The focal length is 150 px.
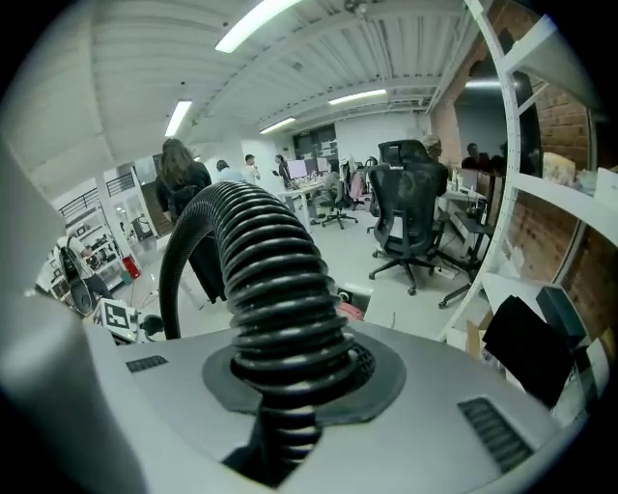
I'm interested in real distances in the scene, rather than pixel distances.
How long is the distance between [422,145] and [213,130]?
4.737 metres

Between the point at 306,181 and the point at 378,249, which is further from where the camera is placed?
the point at 306,181

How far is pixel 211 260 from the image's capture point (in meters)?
1.040

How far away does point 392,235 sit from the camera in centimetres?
105.8

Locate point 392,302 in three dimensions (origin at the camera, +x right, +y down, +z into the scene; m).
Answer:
(0.716, 0.489, 1.063)

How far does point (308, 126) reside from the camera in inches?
168.16

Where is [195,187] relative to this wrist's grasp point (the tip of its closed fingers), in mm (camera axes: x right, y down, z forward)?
(-762, -443, 731)

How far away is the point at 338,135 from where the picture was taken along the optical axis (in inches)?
166.95

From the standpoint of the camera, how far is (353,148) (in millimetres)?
4203

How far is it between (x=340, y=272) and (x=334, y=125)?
5058mm

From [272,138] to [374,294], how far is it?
5405 mm

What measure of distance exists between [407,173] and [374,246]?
1235mm

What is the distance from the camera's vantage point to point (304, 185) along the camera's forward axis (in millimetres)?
2425

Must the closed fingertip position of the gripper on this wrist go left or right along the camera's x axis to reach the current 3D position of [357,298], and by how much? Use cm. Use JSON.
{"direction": "right", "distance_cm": 28.8}

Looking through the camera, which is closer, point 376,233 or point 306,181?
point 376,233

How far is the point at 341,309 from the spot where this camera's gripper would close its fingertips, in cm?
61.2

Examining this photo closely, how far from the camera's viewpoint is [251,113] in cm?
288.1

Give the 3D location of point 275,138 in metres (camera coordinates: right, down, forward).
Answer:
(-1.061, -3.665, 4.387)

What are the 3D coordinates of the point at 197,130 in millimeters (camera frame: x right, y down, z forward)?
(-2743, -2856, 2613)

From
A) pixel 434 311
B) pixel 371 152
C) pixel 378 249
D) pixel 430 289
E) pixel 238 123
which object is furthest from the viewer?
pixel 371 152

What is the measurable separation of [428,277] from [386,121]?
15.353 feet

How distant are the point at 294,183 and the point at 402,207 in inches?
75.33

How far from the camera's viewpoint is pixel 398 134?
330.6cm

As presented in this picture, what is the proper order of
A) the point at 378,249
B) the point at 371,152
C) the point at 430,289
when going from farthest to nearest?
1. the point at 371,152
2. the point at 378,249
3. the point at 430,289

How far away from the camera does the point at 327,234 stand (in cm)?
243.0

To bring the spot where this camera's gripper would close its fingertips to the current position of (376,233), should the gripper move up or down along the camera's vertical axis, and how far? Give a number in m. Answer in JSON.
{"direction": "up", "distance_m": 0.140}

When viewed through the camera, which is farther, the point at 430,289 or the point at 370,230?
the point at 370,230
